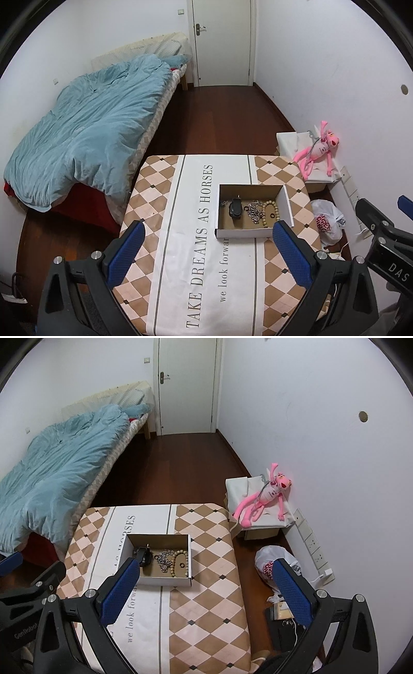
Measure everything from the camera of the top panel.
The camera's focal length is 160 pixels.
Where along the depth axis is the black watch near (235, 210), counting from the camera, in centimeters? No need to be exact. 36 cm.
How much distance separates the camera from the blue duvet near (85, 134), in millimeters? 426 mm.
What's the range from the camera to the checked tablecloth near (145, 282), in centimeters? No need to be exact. 30 cm.
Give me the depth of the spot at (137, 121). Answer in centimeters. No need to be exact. 59 cm.
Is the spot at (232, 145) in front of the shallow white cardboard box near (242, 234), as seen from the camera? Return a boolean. False
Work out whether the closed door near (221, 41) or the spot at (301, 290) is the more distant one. The closed door near (221, 41).
